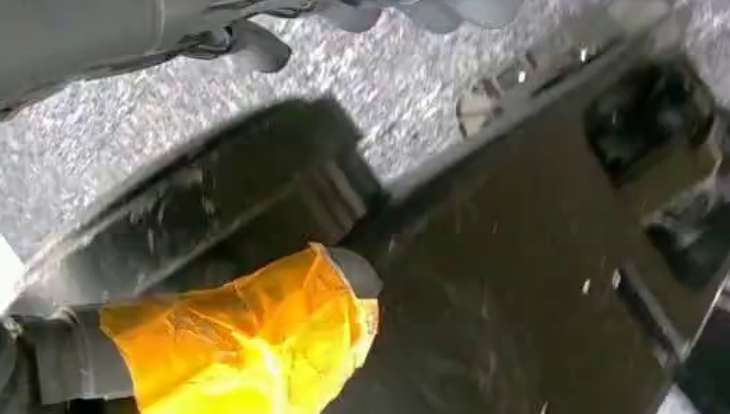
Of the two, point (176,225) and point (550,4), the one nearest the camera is point (176,225).
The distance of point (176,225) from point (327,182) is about 3.8 centimeters.
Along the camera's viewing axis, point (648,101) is 21.3 centimeters out.
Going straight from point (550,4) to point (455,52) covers 10.1 centimeters.
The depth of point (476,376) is 14.6 centimeters.
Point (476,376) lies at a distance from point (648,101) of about 12.7 centimeters.
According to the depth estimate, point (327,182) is 14.9 centimeters from the camera.
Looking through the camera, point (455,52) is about 60.1 centimeters away.
